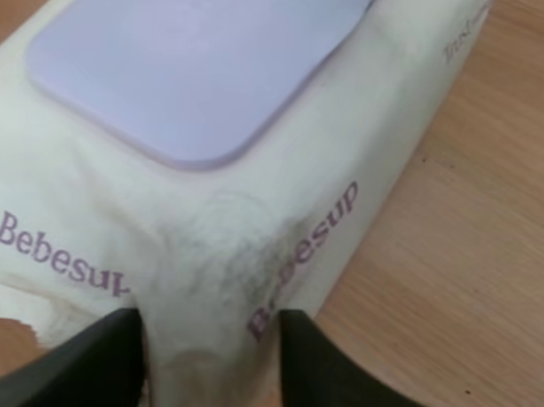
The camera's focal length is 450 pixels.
Prompt: Which of point x=367, y=242 or point x=23, y=137 is the shorter distance from the camera?
Response: The nearer one is point x=23, y=137.

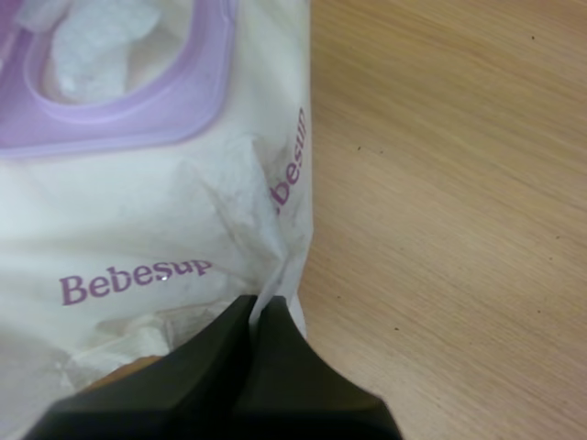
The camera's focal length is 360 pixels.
Prompt: Which of point x=72, y=291 or point x=515, y=125 is the shorter distance from the camera?
Response: The nearer one is point x=72, y=291.

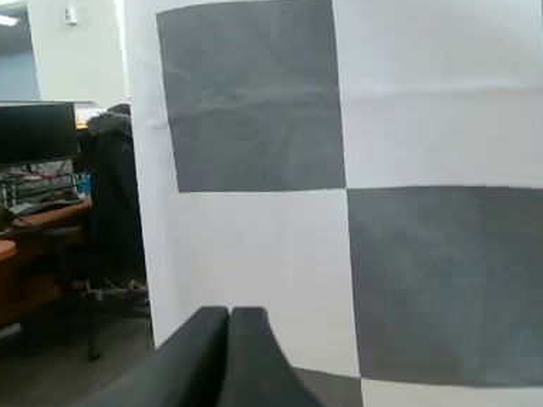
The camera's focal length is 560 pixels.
Prompt: Which of point x=512, y=49 or point x=74, y=143 is the shorter distance from the camera?
Response: The nearer one is point x=512, y=49.

